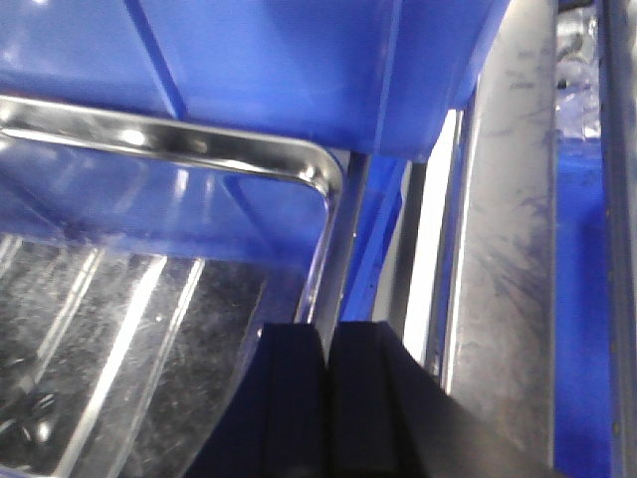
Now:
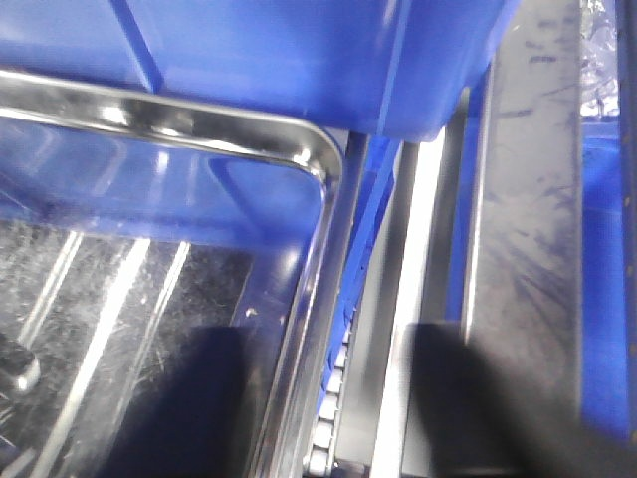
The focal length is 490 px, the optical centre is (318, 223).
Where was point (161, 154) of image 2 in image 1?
[180, 173]
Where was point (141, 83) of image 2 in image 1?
[167, 110]
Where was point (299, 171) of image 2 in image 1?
[305, 187]
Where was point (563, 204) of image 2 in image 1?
[539, 213]
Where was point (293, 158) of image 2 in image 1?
[299, 175]
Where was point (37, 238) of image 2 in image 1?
[72, 247]
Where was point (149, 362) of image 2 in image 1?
[171, 358]
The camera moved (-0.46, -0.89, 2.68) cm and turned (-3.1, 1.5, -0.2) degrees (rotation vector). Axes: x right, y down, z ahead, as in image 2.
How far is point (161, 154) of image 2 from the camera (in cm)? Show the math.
Match in image 1: (180, 173)
Lens distortion: small
With the camera's turn undone = (180, 173) rotated by (3.1, -1.5, 0.2) degrees = (165, 145)
Shift in y = 145 - 154 = -9 px, too small to triangulate
Estimated depth: about 24.1 cm
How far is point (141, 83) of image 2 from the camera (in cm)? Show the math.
Match in image 1: (167, 110)
Lens distortion: small
With the camera's turn undone = (167, 110) rotated by (3.1, -1.5, 0.2) degrees = (151, 80)
Shift in x = 151 - 141 = 10 px
Pixels from centre = 151 - 318 = -167 px
Depth = (focal length * move right - pixels from centre * move ahead) / shift = (490 * (-0.46) - (-167) * 2.68) / 10 = (-225.4 - (-447.56)) / 10 = 222.16 / 10 = 22.2 cm
